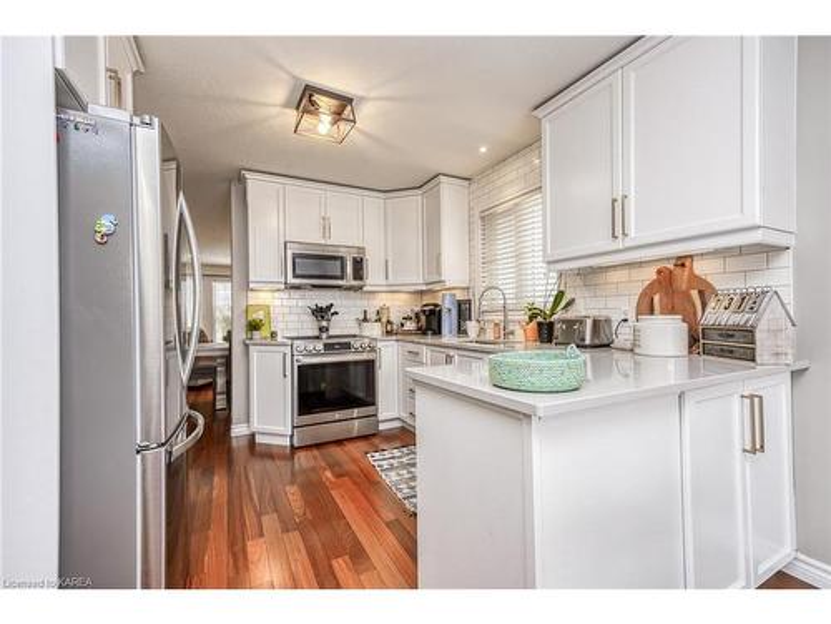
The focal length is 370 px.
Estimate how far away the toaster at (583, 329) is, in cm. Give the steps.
Edges: (553, 331), (613, 331)
Physical size ≈ 33.6 cm
Size in pixels = 613 - 553 = 60 px
Distance from the camera = focal length * physical size / size in pixels = 370 * 33.6 / 60 = 207.2 cm
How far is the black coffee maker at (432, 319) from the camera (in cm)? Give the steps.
Edges: (430, 303), (430, 335)
Physical size ≈ 32.8 cm
Size in pixels = 335 - 303 = 32 px
Distance from the camera = focal length * physical size / size in pixels = 370 * 32.8 / 32 = 379.2 cm
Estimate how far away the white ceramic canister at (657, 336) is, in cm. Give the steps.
Edges: (633, 336), (689, 336)
Physical size ≈ 24.5 cm
Size in pixels = 689 - 633 = 56 px
Distance from the camera = focal length * physical size / size in pixels = 370 * 24.5 / 56 = 161.9 cm
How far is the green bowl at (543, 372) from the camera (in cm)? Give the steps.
Edges: (488, 376), (586, 366)
Physical size ≈ 25.6 cm
Size in pixels = sqrt((586 - 488)^2 + (376 - 366)^2) = 99 px
Distance from the camera = focal length * physical size / size in pixels = 370 * 25.6 / 99 = 95.7 cm
